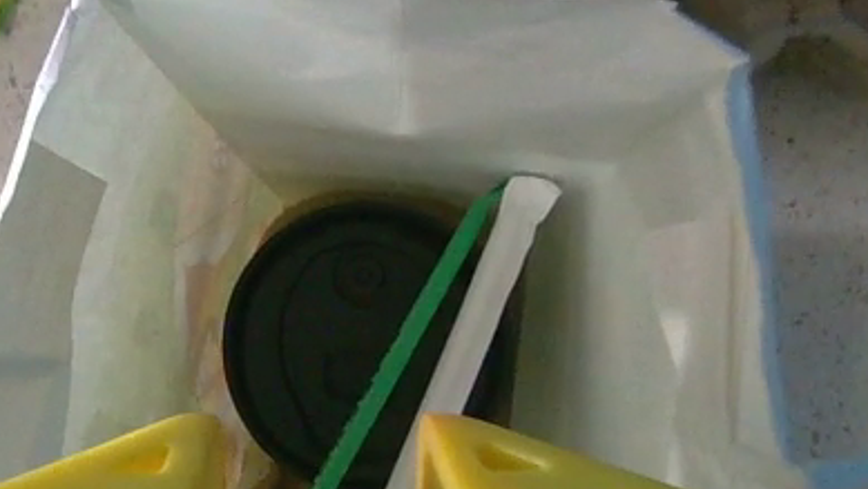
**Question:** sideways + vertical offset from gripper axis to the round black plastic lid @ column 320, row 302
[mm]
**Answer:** right: 2 millimetres and down: 88 millimetres

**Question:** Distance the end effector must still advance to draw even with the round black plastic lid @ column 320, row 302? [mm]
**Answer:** approximately 143 millimetres

